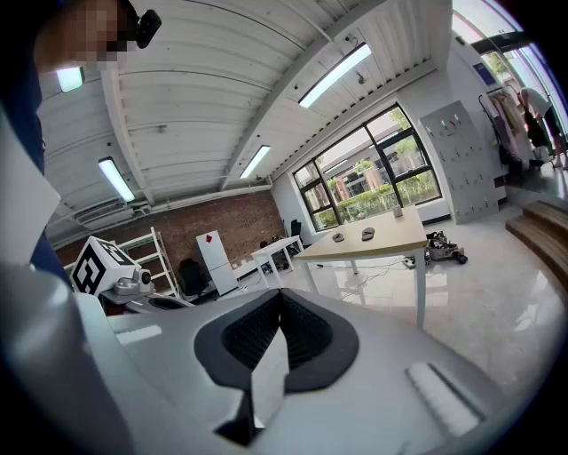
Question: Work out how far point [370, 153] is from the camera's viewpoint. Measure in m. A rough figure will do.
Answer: I'd say 2.50 meters.

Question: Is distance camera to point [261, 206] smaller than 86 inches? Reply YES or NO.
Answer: NO.

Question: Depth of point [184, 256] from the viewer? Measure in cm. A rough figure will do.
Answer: The camera is 272 centimeters from point [184, 256].

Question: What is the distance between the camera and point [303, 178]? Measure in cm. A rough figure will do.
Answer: Looks like 401 centimeters.

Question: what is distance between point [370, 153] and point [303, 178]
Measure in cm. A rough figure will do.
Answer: I'd say 202 centimeters.

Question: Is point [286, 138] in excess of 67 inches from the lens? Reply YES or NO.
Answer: YES.

